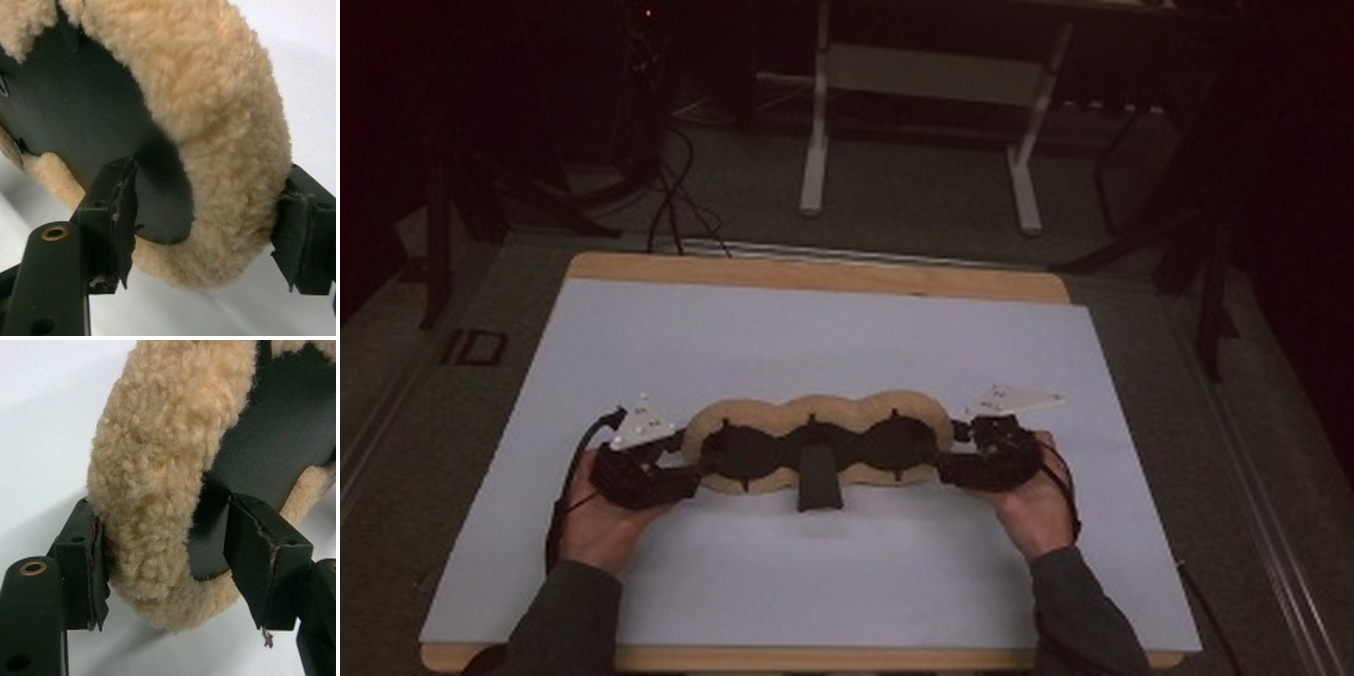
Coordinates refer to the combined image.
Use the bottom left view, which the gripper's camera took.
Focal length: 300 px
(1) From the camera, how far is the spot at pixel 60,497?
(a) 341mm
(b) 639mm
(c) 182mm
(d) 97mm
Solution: c
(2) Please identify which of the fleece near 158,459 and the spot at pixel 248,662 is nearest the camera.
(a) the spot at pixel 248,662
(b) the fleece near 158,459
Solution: b
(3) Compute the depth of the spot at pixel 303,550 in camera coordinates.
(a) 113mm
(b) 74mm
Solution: b
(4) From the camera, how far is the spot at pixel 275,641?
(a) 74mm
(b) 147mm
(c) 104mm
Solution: b
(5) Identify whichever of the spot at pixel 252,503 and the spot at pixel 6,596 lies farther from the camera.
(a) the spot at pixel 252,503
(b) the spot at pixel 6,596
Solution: a
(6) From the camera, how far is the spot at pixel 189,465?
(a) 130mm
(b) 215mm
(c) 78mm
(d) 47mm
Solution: c
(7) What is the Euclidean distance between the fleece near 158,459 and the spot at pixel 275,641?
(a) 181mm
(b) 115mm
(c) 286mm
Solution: b
